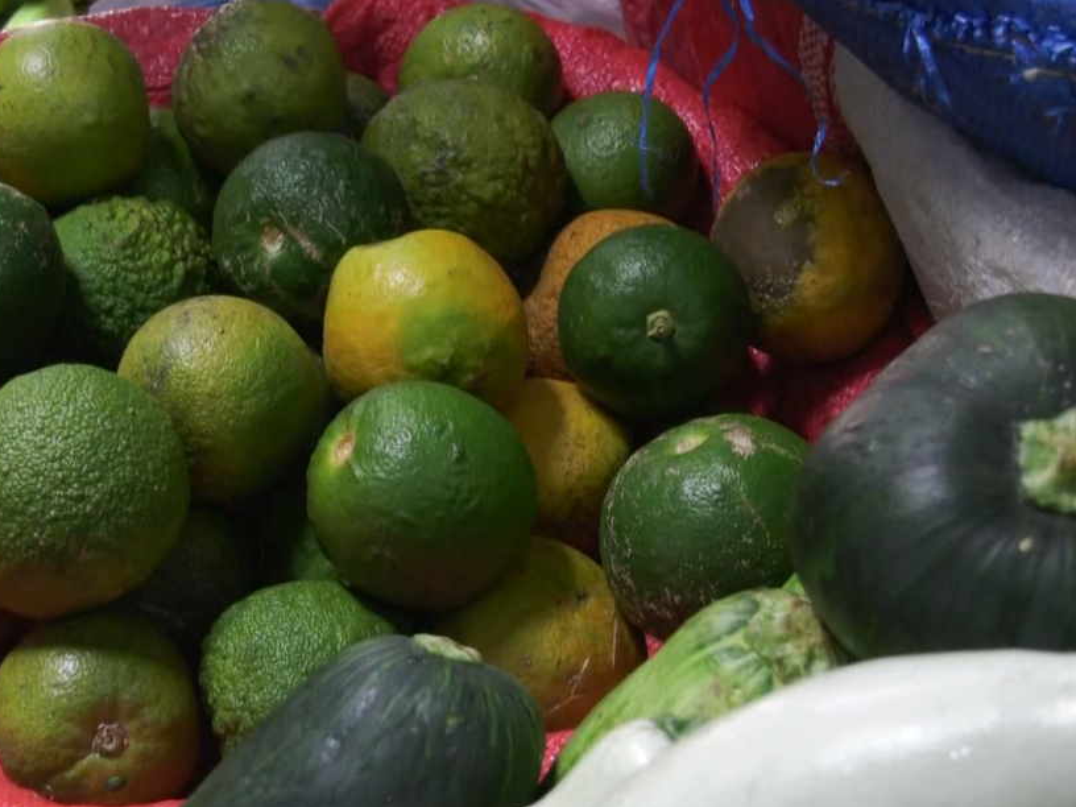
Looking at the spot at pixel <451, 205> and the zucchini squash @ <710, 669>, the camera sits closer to the zucchini squash @ <710, 669>.
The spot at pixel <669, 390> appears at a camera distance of 60.6 centimetres.
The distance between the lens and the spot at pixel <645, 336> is 59.7 centimetres.
